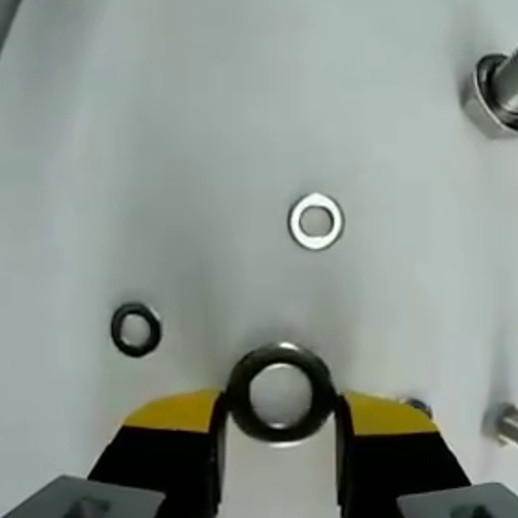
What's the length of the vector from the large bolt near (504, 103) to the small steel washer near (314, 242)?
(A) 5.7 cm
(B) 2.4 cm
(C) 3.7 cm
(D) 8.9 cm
D
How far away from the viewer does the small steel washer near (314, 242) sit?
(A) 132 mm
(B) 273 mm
A
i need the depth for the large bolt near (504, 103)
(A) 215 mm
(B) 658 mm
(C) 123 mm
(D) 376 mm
C
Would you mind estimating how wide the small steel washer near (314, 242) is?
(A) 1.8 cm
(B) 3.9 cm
A
